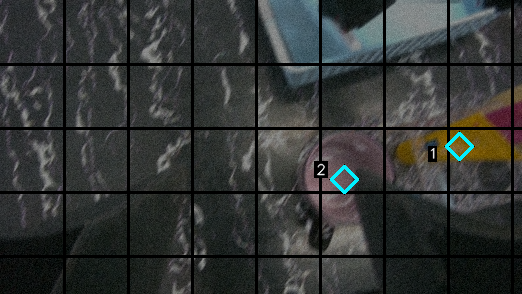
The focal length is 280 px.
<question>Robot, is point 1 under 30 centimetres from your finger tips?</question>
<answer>Yep</answer>
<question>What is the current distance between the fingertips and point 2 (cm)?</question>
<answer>21.7</answer>
